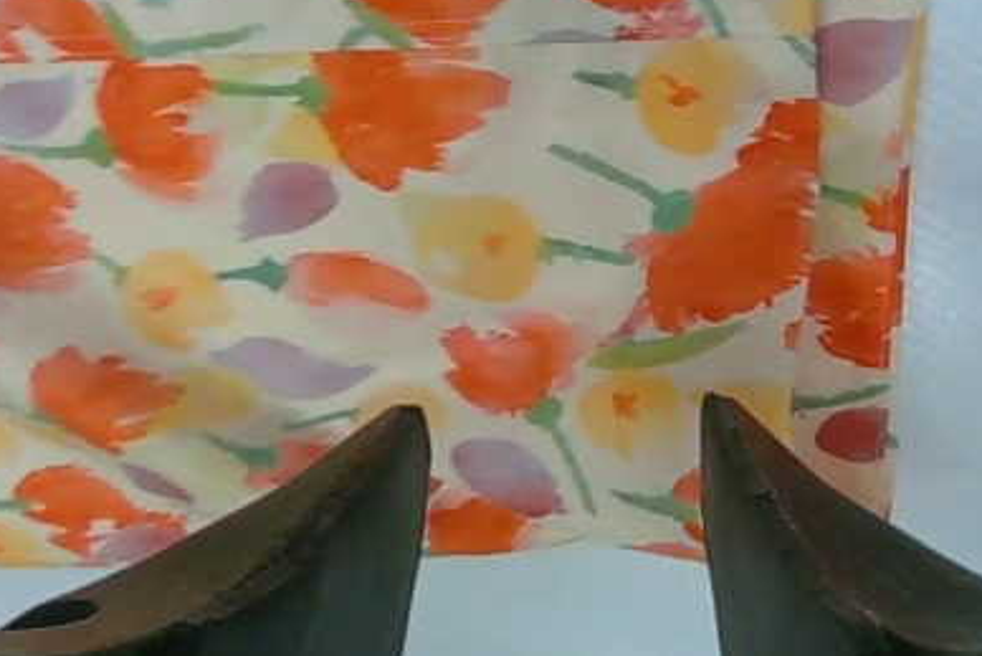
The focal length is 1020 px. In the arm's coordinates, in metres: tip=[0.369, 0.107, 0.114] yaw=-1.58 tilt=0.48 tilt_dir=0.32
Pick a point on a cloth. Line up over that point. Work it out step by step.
Cloth: at (292, 56)
Going straight down, the gripper lands at: (644, 238)
Offset right in the image ≈ -0.072 m
Offset up in the image ≈ 0.037 m
Image right, in the arm's axes = (cos(yaw), sin(yaw)) = (cos(-1.58), sin(-1.58)) = (-0.009, -1.000)
Image up, in the arm's axes = (-sin(yaw), cos(yaw)) = (1.000, -0.009)
Move = offset right × image right + offset up × image up = -0.072 × (-0.009, -1.000) + 0.037 × (1.000, -0.009) = (0.038, 0.072) m
New position = tip + move = (0.369, 0.107) + (0.038, 0.072) = (0.407, 0.179) m
Distance to move = √(0.038² + 0.072²) = 0.081 m
Lined up before the move (within 0.02 m)? 0.081 ≥ 0.02, so no
